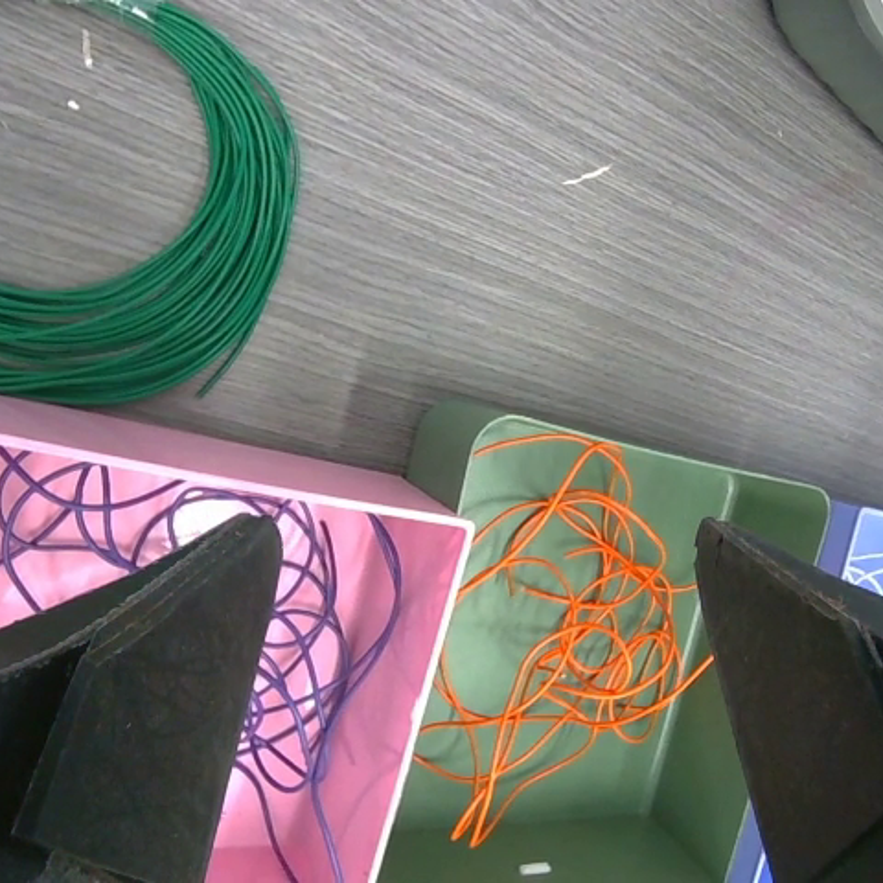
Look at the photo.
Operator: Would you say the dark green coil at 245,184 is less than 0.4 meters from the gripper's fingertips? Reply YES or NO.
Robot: YES
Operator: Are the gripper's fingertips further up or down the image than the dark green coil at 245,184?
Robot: down
